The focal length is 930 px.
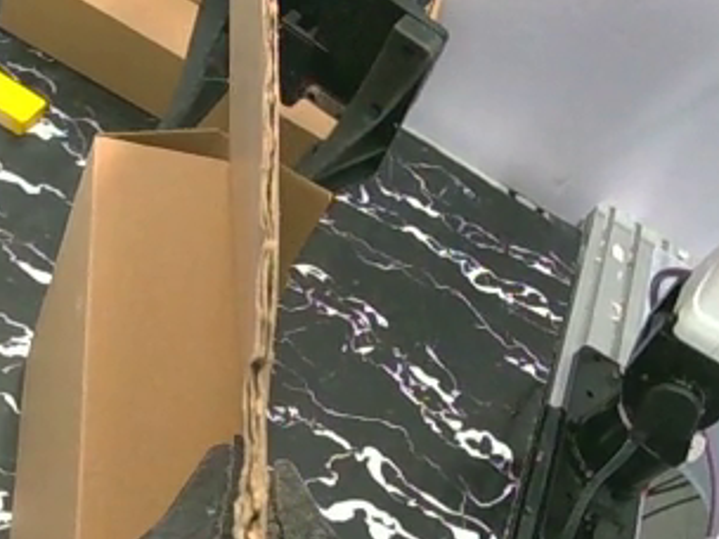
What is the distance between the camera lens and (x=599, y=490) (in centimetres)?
63.7

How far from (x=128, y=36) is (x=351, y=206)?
0.207m

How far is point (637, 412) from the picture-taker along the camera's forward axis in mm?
598

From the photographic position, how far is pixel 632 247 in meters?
0.871

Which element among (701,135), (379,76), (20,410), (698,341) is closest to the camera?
(379,76)

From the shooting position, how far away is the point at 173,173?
14.96 inches

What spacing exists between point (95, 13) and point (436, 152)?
318mm

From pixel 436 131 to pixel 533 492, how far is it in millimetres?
348

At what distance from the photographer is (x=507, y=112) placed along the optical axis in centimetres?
85.0

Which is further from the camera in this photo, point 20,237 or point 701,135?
point 701,135

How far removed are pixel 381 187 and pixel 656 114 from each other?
9.70 inches

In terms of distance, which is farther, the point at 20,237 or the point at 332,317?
the point at 332,317

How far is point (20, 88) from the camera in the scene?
62.7cm

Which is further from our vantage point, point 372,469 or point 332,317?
point 332,317

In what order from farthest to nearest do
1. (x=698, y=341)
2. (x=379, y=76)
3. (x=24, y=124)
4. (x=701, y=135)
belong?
(x=701, y=135)
(x=24, y=124)
(x=698, y=341)
(x=379, y=76)

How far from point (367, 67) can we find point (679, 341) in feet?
0.834

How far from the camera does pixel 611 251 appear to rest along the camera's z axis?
85.3 centimetres

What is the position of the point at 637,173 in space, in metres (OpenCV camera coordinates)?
(0.244, -0.083, 0.859)

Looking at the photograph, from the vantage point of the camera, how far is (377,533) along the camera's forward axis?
55.1cm

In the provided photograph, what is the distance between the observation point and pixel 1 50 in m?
0.663

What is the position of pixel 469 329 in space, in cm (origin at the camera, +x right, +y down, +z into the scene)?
(8.1, 4.6, 70.5)

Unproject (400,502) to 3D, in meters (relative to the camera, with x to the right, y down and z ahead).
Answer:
(0.026, 0.145, 0.574)

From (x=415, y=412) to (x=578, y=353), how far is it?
6.95 inches
